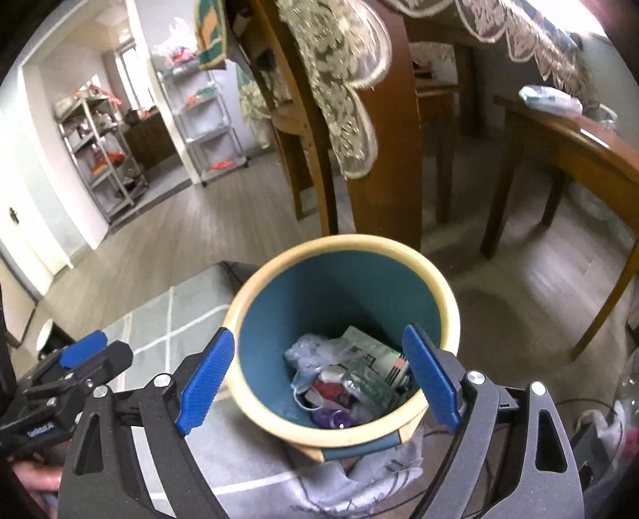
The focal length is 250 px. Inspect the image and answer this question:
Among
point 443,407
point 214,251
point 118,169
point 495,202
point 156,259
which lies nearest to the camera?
point 443,407

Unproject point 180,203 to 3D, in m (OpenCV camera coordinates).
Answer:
(-0.899, -0.390, 1.367)

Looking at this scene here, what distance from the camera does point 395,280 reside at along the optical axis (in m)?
0.314

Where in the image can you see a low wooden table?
(579,140)

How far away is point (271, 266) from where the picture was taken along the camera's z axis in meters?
0.324

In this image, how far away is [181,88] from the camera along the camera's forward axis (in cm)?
108.6

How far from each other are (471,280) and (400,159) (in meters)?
0.386

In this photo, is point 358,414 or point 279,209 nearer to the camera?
point 358,414

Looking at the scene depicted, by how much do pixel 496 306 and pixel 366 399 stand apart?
382 millimetres

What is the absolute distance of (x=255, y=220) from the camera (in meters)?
0.945

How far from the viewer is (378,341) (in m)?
0.403

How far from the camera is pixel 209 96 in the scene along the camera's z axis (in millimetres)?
1093

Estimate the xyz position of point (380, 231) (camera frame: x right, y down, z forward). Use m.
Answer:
(0.098, -0.053, 0.393)

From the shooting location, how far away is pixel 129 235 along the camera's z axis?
1.300 meters

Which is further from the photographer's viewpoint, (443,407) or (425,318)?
(425,318)

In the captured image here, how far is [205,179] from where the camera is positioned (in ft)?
4.701

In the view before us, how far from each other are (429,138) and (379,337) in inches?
50.01

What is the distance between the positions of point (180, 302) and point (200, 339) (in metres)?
0.103
